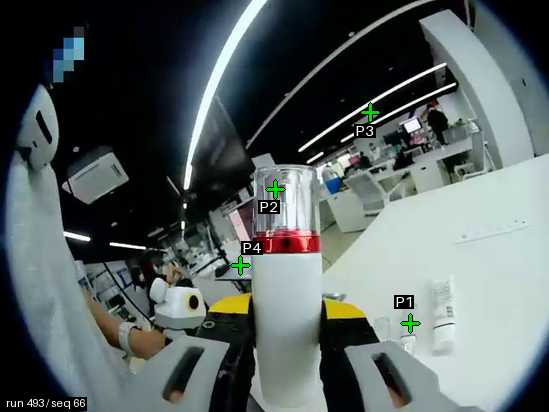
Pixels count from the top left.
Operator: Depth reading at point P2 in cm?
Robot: 9 centimeters
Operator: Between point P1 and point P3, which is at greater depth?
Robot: point P3
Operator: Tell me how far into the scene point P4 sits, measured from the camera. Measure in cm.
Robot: 76 centimeters
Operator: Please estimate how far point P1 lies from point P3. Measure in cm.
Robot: 584 centimeters
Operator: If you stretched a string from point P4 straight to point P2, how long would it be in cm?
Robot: 73 centimeters
